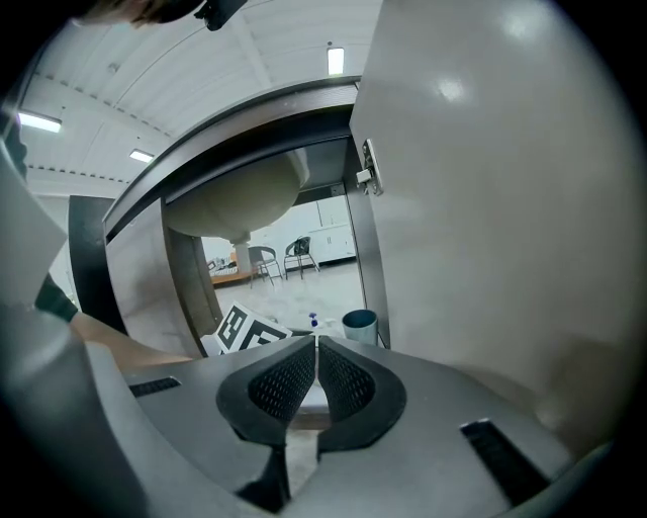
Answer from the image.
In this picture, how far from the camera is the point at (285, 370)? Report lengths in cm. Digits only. 7.5
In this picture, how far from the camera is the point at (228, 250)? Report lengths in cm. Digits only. 339.3
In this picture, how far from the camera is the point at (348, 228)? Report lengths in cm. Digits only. 275.2
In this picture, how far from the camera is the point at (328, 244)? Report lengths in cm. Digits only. 280.9
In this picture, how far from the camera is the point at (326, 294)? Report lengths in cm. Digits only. 160.6
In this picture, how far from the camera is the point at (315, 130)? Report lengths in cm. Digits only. 17.8
